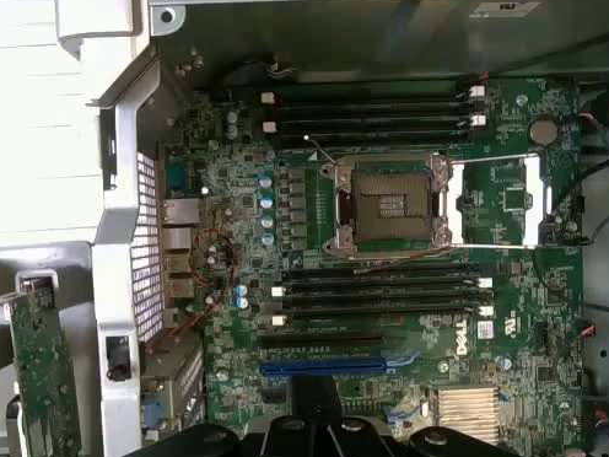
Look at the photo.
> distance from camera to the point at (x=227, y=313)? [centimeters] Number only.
35.5
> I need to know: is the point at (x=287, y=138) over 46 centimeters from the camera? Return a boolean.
False
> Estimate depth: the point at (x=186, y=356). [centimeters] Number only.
29.5
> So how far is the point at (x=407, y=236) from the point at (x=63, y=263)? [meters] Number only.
0.263
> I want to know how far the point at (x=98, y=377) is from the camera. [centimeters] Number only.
36.4
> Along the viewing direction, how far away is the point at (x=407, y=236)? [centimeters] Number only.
36.0
